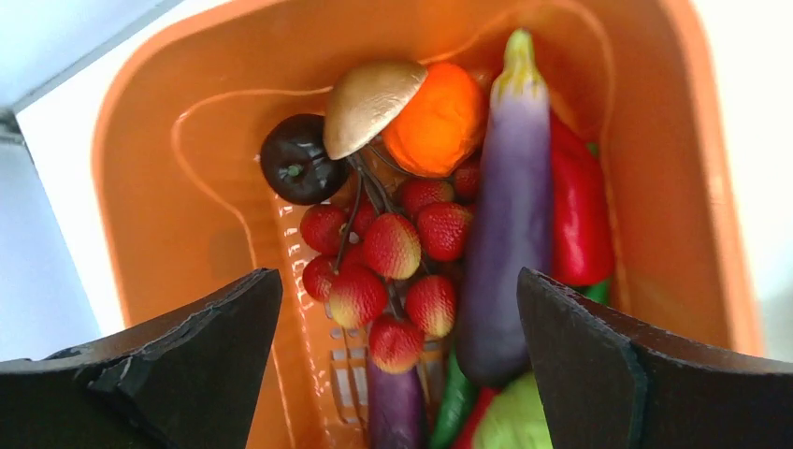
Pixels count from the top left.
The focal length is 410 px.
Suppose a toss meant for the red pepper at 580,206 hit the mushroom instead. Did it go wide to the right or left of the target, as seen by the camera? left
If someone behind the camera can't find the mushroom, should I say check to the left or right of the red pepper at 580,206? left
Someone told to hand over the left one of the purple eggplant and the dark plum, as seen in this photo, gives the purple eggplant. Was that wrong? yes
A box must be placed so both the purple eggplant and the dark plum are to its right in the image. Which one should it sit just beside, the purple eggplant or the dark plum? the dark plum
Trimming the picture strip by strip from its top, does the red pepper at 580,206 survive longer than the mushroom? yes
